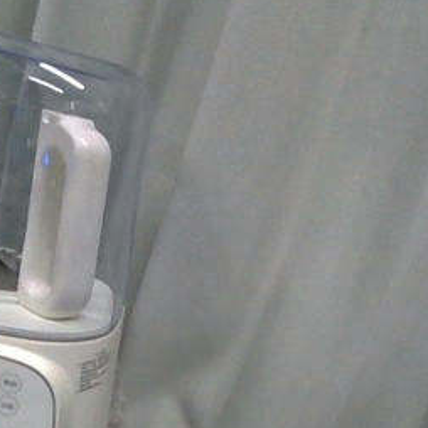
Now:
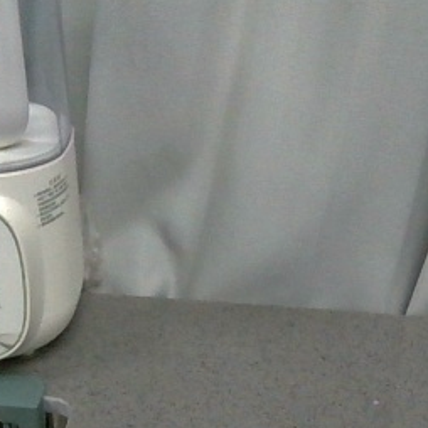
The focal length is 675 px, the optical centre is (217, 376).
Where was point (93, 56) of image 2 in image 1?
[155, 249]
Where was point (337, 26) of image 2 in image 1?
[373, 265]
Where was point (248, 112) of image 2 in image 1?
[283, 320]
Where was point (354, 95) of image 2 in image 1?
[380, 324]
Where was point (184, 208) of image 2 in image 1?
[209, 390]
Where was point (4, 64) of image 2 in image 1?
[80, 253]
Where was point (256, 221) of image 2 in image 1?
[274, 416]
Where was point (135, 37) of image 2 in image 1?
[195, 241]
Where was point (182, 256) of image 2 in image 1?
out of view
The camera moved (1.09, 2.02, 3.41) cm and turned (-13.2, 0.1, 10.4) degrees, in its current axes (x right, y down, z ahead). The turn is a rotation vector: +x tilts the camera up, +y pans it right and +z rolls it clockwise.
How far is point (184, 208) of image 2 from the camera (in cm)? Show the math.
Same point in image 1: (209, 390)
Lens distortion: small
Without the rotation = (209, 390) rotated by (13.2, -0.1, -10.4) degrees = (196, 235)
Disparity in y = 235 - 208 = 27 px
Pixels from centre = 235 - 376 = -141 px
Depth = (focal length * move down - pixels from centre * move ahead) / disparity = (675 * 2.02 - (-141) * 3.41) / 27 = (1363.5 - (-480.81)) / 27 = 1844.31 / 27 = 68.3 cm
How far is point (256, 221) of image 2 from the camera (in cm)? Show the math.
Same point in image 1: (274, 416)
Lens distortion: small
Without the rotation = (274, 416) rotated by (13.2, -0.1, -10.4) degrees = (266, 249)
Disparity in y = 249 - 221 = 28 px
Pixels from centre = 249 - 376 = -127 px
Depth = (focal length * move down - pixels from centre * move ahead) / disparity = (675 * 2.02 - (-127) * 3.41) / 28 = (1363.5 - (-433.07)) / 28 = 1796.57 / 28 = 64.2 cm
